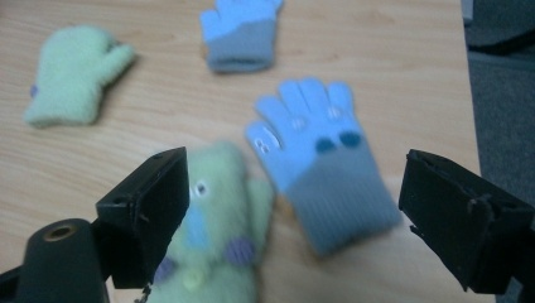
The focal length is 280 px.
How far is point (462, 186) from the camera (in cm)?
6.8
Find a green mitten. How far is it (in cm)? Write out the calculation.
Pixel: (83, 59)
Opposite edges: (41, 127), (101, 31)
Size in the image = sqrt((101 - 41)^2 + (127 - 31)^2) = 113 px
Actual size ≈ 10.3 cm
Distance from the camera = focal length * actual size / size in the image = 280 * 10.3 / 113 = 25.5 cm
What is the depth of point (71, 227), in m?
0.061
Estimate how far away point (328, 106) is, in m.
0.204
